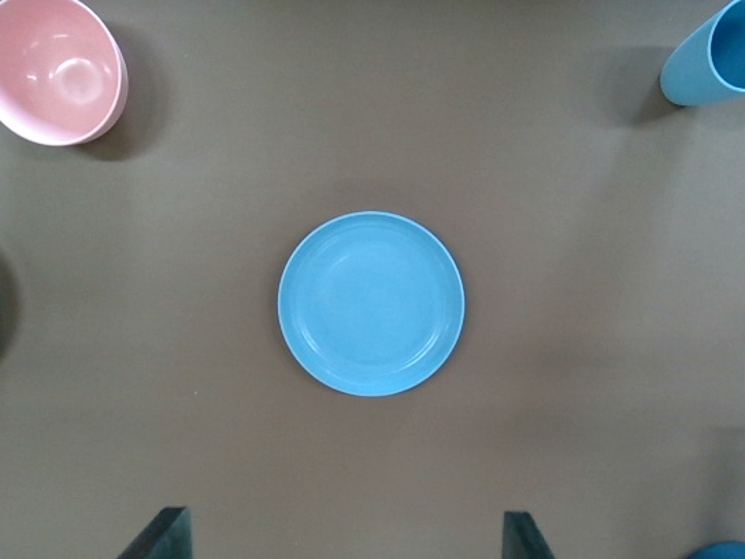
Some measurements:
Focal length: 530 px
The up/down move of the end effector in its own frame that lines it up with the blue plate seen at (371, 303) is 4 cm up.
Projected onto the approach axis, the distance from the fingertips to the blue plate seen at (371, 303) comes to 43 cm.
